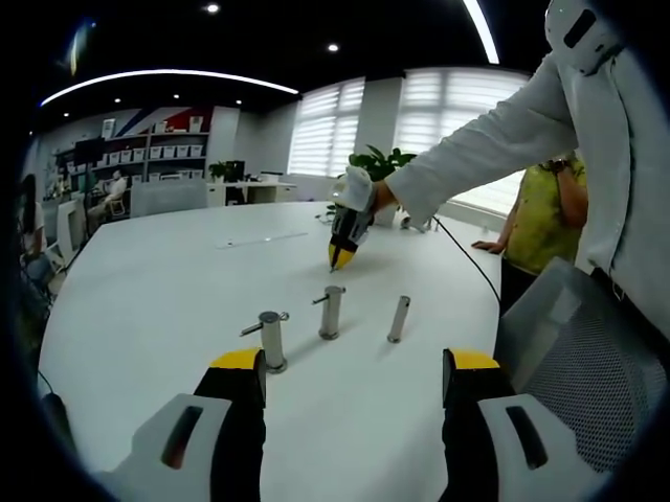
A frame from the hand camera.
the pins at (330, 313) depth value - 25 cm
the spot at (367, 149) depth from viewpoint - 283 cm
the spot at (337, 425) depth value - 15 cm
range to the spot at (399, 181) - 40 cm
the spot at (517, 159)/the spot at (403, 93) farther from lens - The spot at (403, 93)
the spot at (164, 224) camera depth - 58 cm
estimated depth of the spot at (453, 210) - 225 cm
